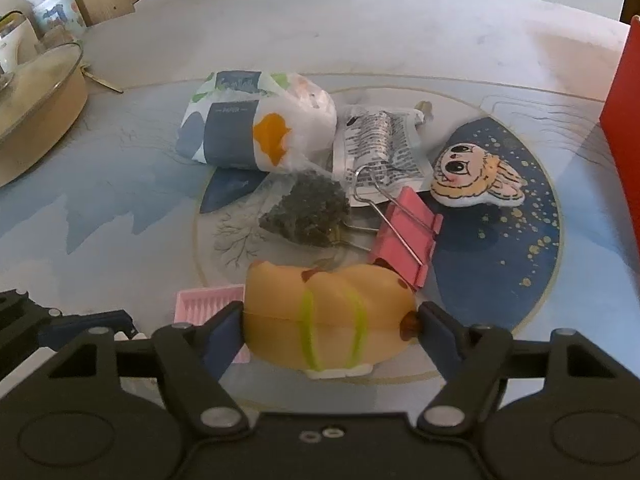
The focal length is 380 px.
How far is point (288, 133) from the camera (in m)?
0.245
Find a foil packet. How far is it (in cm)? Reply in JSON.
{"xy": [382, 144], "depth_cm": 25.3}
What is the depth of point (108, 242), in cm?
24.8
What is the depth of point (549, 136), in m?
0.269
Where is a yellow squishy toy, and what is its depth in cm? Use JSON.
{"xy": [327, 319], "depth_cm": 11.9}
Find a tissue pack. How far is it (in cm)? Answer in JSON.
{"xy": [254, 127], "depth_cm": 24.6}
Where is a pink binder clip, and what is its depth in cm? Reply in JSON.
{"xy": [406, 233], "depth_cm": 20.3}
